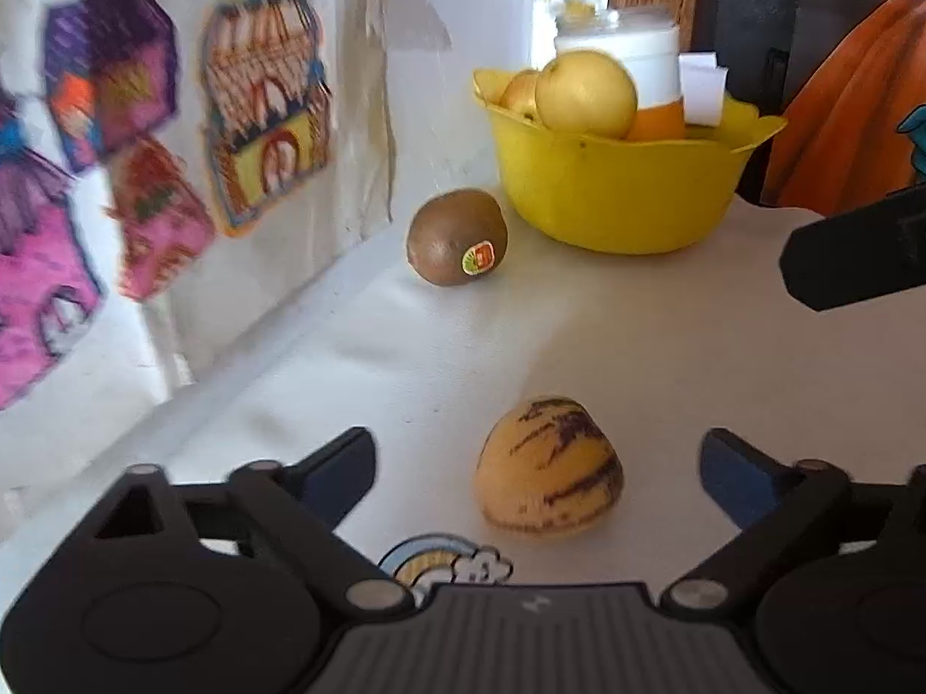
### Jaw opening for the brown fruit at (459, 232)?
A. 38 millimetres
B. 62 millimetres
B. 62 millimetres

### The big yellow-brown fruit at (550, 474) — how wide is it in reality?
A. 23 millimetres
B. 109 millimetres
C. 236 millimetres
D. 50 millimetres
D. 50 millimetres

